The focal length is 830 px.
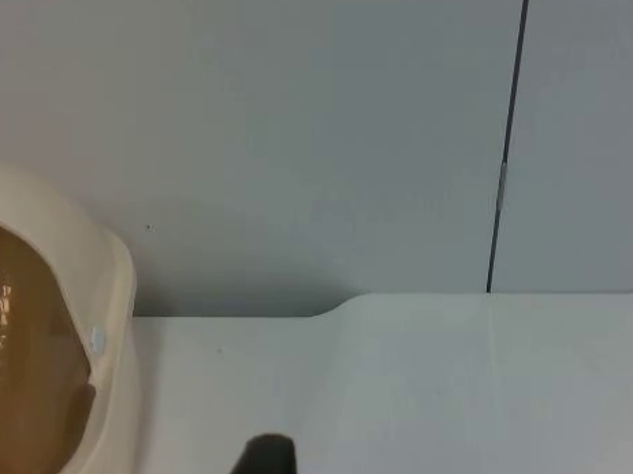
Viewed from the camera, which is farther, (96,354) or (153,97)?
(153,97)

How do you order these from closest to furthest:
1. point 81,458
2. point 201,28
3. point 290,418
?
1. point 81,458
2. point 201,28
3. point 290,418

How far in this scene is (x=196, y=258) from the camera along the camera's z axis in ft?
2.379

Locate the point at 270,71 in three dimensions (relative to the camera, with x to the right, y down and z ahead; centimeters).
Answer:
(-3.2, -11.6, 58.8)

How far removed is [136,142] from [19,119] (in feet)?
0.279

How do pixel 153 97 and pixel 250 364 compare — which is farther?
pixel 250 364

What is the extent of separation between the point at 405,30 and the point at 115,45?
19.8 cm

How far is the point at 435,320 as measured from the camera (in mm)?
720

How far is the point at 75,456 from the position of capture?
474mm

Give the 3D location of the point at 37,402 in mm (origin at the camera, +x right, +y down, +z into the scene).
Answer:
(-156, 93, 469)

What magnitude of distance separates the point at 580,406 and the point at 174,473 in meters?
0.313

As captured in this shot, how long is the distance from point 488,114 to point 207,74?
0.202 metres

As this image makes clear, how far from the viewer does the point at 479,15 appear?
1.799 ft

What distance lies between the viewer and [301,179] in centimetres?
65.6

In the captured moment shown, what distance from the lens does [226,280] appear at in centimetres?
74.2

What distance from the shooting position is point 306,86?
59.5 cm

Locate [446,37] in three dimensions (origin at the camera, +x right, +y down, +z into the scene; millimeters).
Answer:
(87, -133, 560)

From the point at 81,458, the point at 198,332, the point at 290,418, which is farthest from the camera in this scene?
the point at 198,332

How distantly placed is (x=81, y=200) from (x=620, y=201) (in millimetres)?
430

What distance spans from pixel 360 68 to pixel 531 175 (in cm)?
16.2

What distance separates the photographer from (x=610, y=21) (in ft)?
1.799

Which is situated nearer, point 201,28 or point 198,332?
point 201,28

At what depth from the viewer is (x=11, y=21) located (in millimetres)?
574
